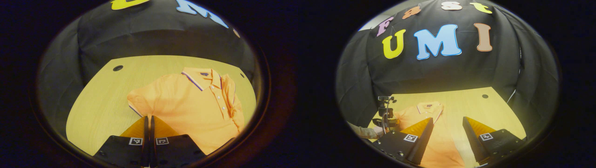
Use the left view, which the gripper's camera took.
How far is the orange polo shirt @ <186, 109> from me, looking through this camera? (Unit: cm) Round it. Its depth is about 16 centimeters.
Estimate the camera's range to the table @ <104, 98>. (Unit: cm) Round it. 24 centimeters.
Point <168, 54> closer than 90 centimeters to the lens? Yes
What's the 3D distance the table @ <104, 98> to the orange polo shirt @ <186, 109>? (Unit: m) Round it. It comes to 0.27 meters.
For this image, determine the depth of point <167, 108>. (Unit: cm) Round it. It's about 17 centimeters away.
